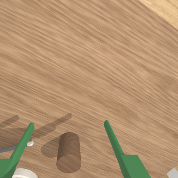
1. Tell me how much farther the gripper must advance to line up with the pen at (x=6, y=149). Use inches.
Looks like 2.6 inches.
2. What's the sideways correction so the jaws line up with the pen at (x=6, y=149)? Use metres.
Should be 0.155 metres left.
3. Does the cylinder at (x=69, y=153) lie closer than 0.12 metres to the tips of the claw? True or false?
true
